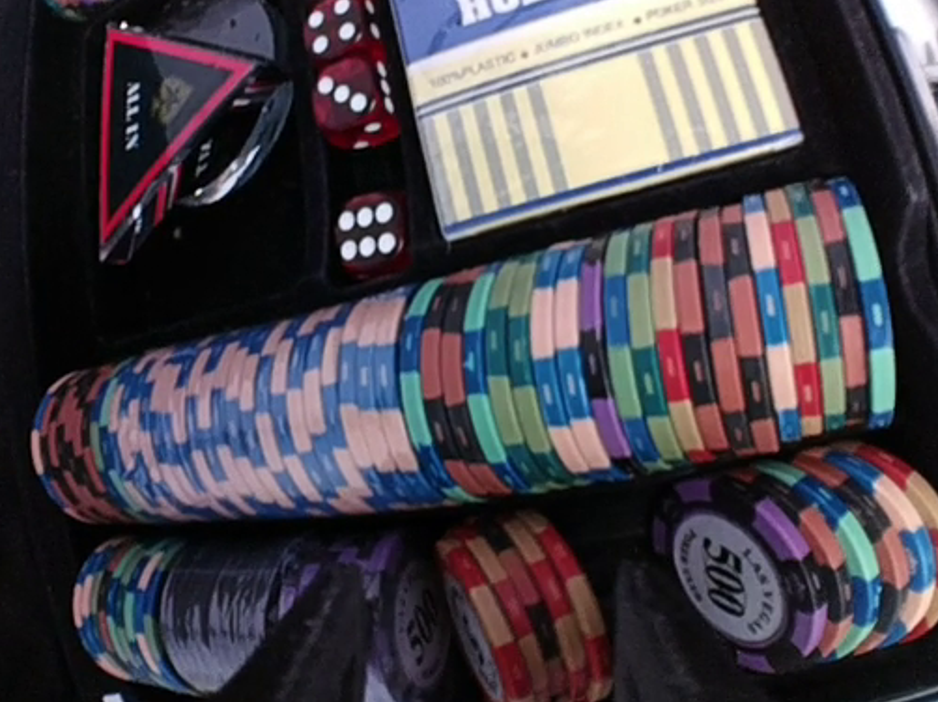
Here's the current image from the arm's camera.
Is the black case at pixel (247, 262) inside 20 cm of the manipulator's finger tips? Reply YES or NO.
Answer: YES
